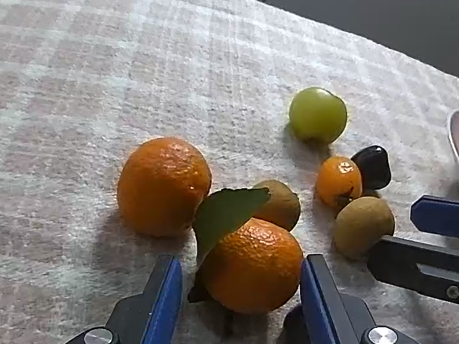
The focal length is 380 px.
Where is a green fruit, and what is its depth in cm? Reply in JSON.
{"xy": [317, 114], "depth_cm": 21.1}
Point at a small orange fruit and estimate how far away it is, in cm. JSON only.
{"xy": [165, 178], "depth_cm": 13.3}
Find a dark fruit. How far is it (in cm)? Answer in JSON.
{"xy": [372, 159], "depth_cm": 20.5}
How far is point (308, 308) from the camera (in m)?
0.10
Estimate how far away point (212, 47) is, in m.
0.26
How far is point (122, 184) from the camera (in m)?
0.14
